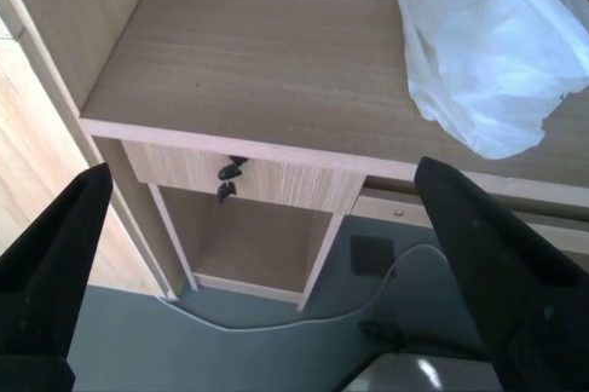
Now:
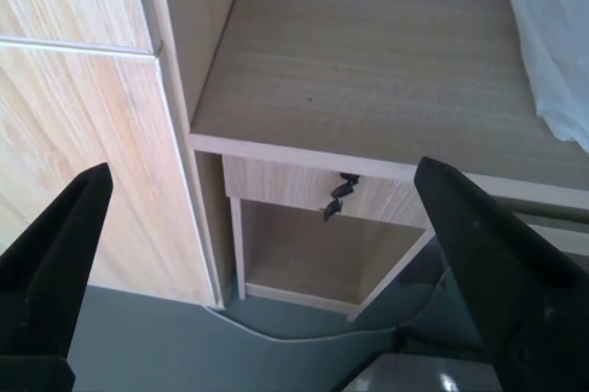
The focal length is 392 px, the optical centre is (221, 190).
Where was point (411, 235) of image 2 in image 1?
[325, 220]
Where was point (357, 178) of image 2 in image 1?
[244, 160]
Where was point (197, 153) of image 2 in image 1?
[96, 138]
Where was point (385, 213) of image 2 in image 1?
[284, 196]
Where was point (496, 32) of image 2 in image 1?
[388, 20]
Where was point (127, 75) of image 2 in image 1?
out of view
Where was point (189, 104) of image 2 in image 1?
[75, 89]
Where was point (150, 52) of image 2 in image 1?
[9, 37]
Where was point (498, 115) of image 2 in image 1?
[375, 98]
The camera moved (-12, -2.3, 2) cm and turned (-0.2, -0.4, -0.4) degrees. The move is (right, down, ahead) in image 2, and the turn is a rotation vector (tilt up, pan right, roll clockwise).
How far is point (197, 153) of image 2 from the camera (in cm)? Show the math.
Match in image 1: (96, 138)
Lens distortion: small
Corrected for the turn = (96, 138) rotated by (0.2, 0.4, 0.4) degrees = (99, 136)
Shift in x = 99 − 197 = -98 px
Pixels from centre = 99 − 221 = -122 px
Depth = (focal length × move right − pixels from centre × move ahead) ÷ shift = (392 × (-12) − (-122) × 2) ÷ (-98) = (-4704 − (-244)) ÷ (-98) = -4460 ÷ (-98) = 45.5 cm
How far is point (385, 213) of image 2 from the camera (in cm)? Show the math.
Match in image 1: (284, 196)
Lens distortion: small
Corrected for the turn = (284, 196) rotated by (0.2, 0.4, 0.4) degrees = (287, 195)
Shift in x = 287 − 385 = -98 px
Pixels from centre = 287 − 221 = 66 px
Depth = (focal length × move right − pixels from centre × move ahead) ÷ shift = (392 × (-12) − 66 × 2) ÷ (-98) = (-4704 − 132) ÷ (-98) = -4836 ÷ (-98) = 49.3 cm
